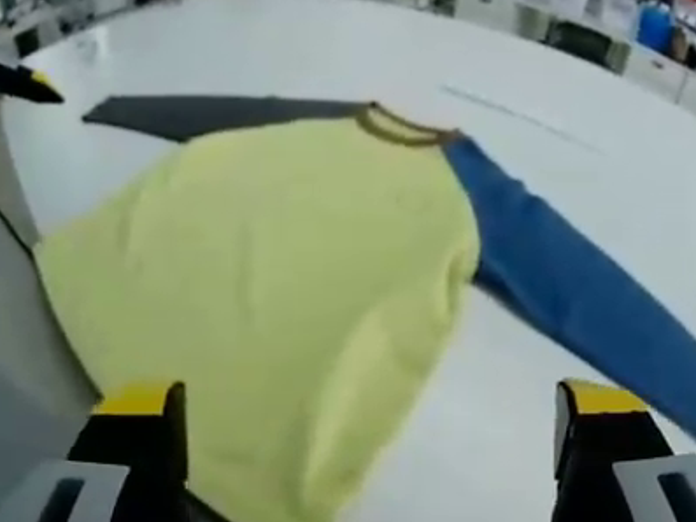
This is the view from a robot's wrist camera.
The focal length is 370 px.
The Euclidean distance from the brownish collar at 404,125 to the white table at 588,151 measures 0.269 m.
The camera is separated from the shirt at 291,277 by 0.279 m.
The depth of the white table at 588,151 is 0.427 m.
The distance between the camera and the brownish collar at 404,125 comes out to 0.438 m.
Between pixel 104,0 and pixel 451,221, the more distant from the lens is pixel 104,0.
In camera coordinates, pixel 370,74 has a depth of 0.565 m.
